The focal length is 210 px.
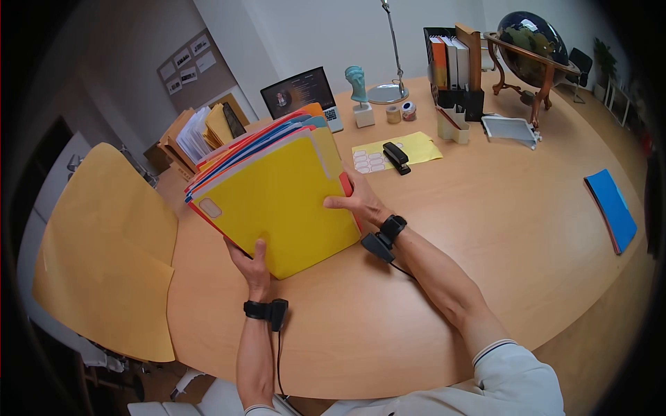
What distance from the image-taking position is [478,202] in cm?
45.8

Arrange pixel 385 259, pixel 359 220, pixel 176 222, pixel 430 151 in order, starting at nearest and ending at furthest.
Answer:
1. pixel 385 259
2. pixel 359 220
3. pixel 430 151
4. pixel 176 222

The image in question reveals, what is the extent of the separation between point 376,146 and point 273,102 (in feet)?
1.74

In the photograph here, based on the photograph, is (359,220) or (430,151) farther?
(430,151)

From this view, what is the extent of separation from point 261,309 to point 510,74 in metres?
1.23

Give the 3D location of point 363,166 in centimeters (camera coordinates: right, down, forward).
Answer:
(8.6, -11.7, 63.4)

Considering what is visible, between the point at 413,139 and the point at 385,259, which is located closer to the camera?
the point at 385,259

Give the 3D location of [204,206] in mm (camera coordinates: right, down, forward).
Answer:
(-210, 2, 298)

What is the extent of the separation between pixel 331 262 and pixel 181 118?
733mm

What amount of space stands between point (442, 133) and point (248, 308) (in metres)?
0.72

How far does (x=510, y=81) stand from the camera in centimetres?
58.5

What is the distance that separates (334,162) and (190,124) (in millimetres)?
610

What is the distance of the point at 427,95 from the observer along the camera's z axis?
2.593ft

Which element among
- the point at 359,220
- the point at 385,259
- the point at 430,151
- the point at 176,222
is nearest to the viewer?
the point at 385,259

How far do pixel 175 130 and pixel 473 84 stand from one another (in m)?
1.04

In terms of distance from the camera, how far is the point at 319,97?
0.86 metres

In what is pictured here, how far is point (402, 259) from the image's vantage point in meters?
0.39

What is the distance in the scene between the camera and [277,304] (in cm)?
38.8

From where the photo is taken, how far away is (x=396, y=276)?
1.379 feet

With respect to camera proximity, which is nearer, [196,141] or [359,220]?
[359,220]

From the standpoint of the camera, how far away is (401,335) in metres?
0.34

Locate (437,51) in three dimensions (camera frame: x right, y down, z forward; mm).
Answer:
(354, -534, 536)

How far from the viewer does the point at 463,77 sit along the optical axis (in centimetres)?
54.8
